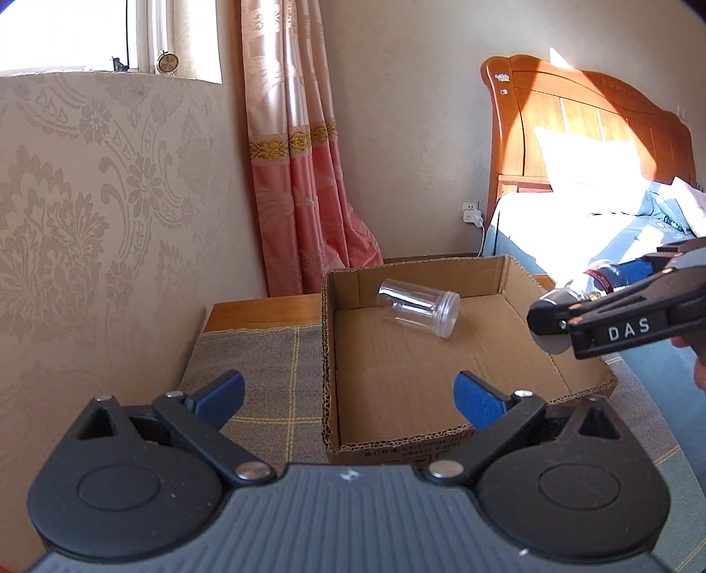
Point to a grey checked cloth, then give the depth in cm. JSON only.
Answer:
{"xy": [260, 375], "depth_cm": 34.7}

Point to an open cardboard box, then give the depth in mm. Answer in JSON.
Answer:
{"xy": [329, 353], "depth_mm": 287}

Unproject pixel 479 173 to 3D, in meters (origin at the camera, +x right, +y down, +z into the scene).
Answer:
(0.600, -0.570, 1.361)

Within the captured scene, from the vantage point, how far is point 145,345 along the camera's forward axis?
0.970 ft

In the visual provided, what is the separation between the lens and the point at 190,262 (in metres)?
0.434

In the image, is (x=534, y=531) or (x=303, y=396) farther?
(x=303, y=396)

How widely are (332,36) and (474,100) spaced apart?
655 mm

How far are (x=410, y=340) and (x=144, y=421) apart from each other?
0.323 metres

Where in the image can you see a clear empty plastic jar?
[418, 307]

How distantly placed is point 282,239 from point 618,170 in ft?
5.053

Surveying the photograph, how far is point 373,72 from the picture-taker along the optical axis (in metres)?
1.093

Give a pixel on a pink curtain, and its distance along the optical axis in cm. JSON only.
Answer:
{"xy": [300, 176], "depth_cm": 78.2}

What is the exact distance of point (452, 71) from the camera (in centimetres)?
109.7

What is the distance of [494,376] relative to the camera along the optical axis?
310 mm

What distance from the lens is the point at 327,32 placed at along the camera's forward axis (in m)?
0.972

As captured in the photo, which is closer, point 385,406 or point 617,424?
point 617,424

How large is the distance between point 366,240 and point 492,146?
27.12 inches

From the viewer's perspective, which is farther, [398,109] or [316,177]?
[398,109]

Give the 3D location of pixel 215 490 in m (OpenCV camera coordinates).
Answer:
(-0.026, 0.037, 0.052)

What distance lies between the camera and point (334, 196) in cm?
101.2

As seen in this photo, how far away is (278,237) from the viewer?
0.857m
